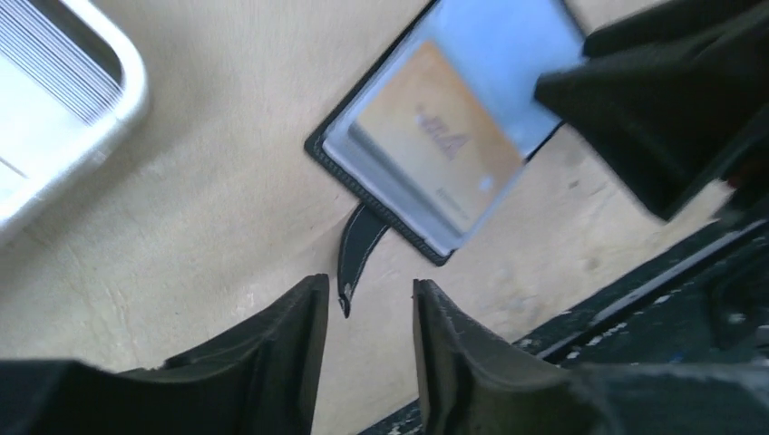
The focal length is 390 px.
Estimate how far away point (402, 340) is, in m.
0.234
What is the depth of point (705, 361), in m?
0.341
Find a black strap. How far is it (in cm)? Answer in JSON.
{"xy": [366, 227], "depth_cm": 20.6}
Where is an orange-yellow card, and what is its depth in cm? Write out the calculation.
Position in the image: (425, 124)
Endpoints: (406, 179), (478, 101)
Size in pixels = √((478 − 406)² + (179 − 101)²) = 106 px
Real size ≈ 5.5 cm
Depth = focal length × real size ÷ size in pixels = 390 × 5.5 ÷ 106 = 20.2 cm
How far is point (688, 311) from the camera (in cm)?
31.8
